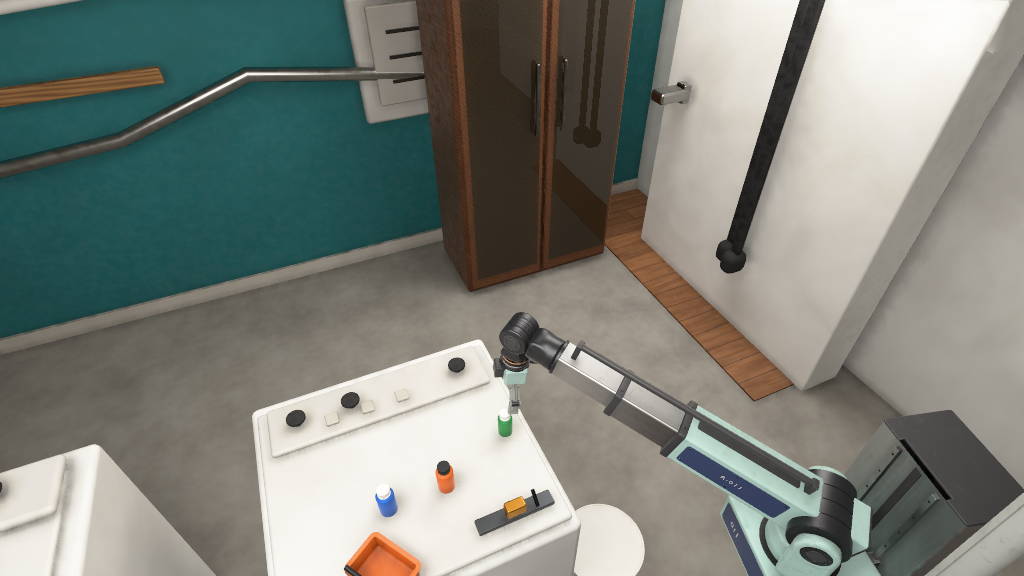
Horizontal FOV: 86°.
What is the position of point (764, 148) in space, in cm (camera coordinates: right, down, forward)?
(107.5, -59.4, 234.3)

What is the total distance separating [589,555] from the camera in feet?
6.103

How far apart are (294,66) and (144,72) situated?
630 mm

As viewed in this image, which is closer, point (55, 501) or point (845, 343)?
point (55, 501)

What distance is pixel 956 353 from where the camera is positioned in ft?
7.475

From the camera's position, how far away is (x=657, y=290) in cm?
325.3

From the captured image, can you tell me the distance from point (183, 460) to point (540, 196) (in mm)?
2129

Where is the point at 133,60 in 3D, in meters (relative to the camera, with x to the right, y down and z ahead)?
(-1.659, -0.997, 2.412)

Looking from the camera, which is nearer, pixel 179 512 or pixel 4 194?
pixel 179 512

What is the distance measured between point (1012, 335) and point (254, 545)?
3013mm

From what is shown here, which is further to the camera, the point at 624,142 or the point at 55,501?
the point at 624,142

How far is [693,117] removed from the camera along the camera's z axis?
2.864 m

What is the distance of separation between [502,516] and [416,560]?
0.225m

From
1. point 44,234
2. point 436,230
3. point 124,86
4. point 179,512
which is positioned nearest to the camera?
point 179,512

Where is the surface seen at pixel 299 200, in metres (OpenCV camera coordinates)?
(-1.203, -0.495, 3.115)

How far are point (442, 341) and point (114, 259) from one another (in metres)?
1.773

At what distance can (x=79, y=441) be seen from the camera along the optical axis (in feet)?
8.295

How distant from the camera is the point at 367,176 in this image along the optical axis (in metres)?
3.195

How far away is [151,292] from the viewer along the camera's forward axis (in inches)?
121.59

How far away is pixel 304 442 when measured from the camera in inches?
58.50

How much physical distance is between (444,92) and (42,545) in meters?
2.142

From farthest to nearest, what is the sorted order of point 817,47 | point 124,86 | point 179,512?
point 124,86, point 179,512, point 817,47

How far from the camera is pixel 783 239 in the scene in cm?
253.3
